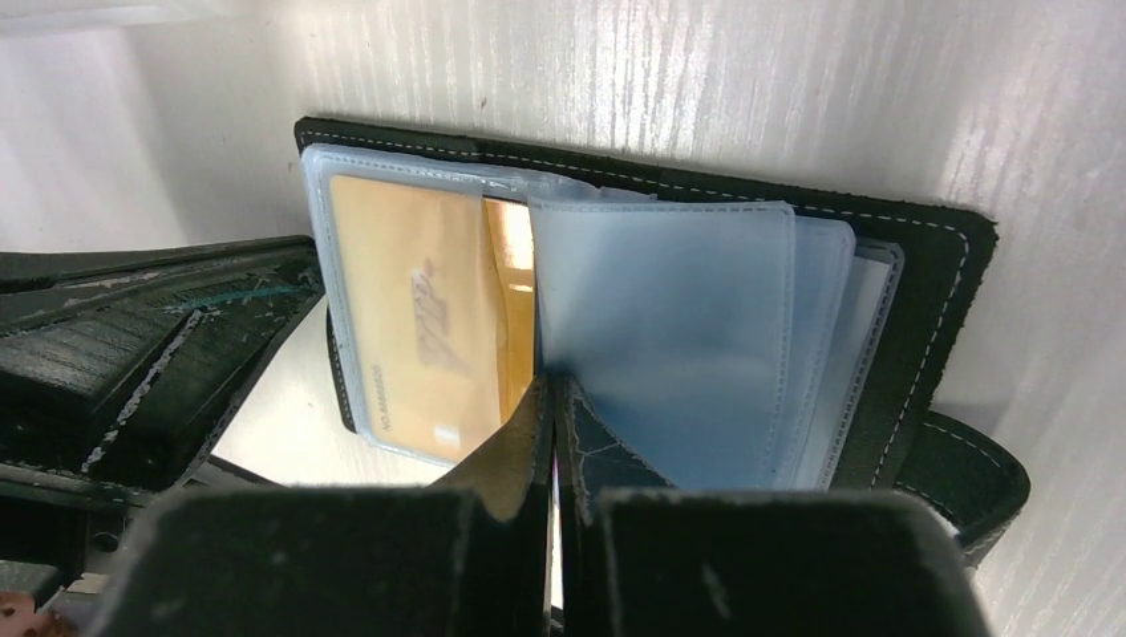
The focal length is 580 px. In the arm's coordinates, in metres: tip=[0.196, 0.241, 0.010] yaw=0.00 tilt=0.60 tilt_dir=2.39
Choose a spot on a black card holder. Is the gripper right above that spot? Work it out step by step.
Black card holder: at (912, 451)
Spot straight below the gripper: (563, 374)
Gap right in the picture: about 0.081 m
Gap up in the picture: about 0.007 m (as if seen from straight overhead; perspective puts the point's pixel below the landing spot)
Picture right, in the arm's axes = (cos(yaw), sin(yaw)) = (cos(0.00), sin(0.00)) = (1.000, 0.000)
Picture up, in the arm's axes = (-sin(yaw), cos(yaw)) = (0.000, 1.000)
Move = gap right * picture right + gap up * picture up = 0.081 * (1.000, 0.000) + 0.007 * (0.000, 1.000) = (0.081, 0.007) m
Goal = tip + move = (0.196, 0.241) + (0.081, 0.007) = (0.277, 0.248) m
Distance to move = sqrt(0.081^2 + 0.007^2) = 0.081 m
Lined up (within 0.02 m)? 0.081 >= 0.02, so no
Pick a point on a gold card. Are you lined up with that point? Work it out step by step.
Gold card: at (436, 262)
Spot straight below the gripper: (563, 374)
Gap right in the picture: about -0.029 m
Gap up in the picture: about 0.032 m
Picture right, in the arm's axes = (cos(yaw), sin(yaw)) = (cos(0.00), sin(0.00)) = (1.000, 0.000)
Picture up, in the arm's axes = (-sin(yaw), cos(yaw)) = (0.000, 1.000)
Move = gap right * picture right + gap up * picture up = -0.029 * (1.000, 0.000) + 0.032 * (0.000, 1.000) = (-0.029, 0.032) m
Goal = tip + move = (0.196, 0.241) + (-0.029, 0.032) = (0.167, 0.273) m
Distance to move = sqrt((-0.029)^2 + 0.032^2) = 0.043 m
Lined up (within 0.02 m)? 0.043 >= 0.02, so no
